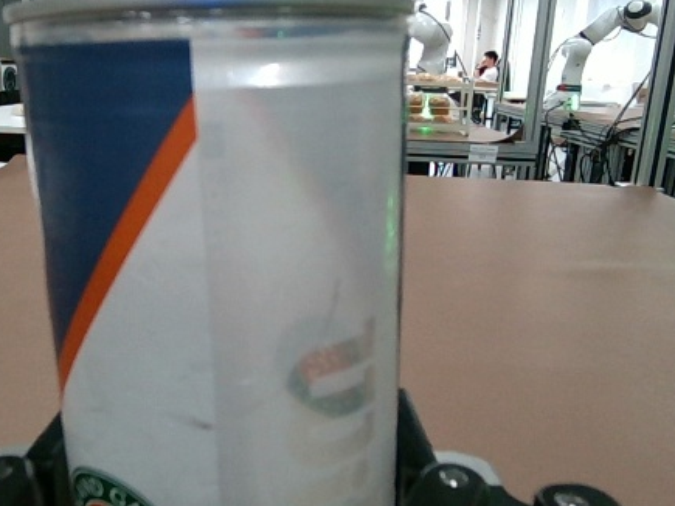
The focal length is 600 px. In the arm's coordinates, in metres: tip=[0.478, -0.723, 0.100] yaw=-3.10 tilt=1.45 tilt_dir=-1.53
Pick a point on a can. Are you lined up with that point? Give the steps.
Can: pixel (216, 128)
Going straight down, the gripper lands: below the image
Offset right in the image: about -0.001 m
Offset up in the image: about -0.064 m, after correcting for the viewing angle (in raw pixels, the point is above the landing spot)
Image right, in the arm's axes = (cos(yaw), sin(yaw)) = (cos(-3.10), sin(-3.10)) = (-0.999, -0.042)
Image up, in the arm's axes = (-sin(yaw), cos(yaw)) = (0.042, -0.999)
Move = offset right * image right + offset up * image up = -0.001 * (-0.999, -0.042) + (-0.064) * (0.042, -0.999) = (-0.002, 0.064) m
Target = tip + move = (0.478, -0.723) + (-0.002, 0.064) = (0.476, -0.659) m
Distance to move = sqrt((-0.002)^2 + 0.064^2) = 0.064 m
Lined up (within 0.02 m)? 0.064 >= 0.02, so no
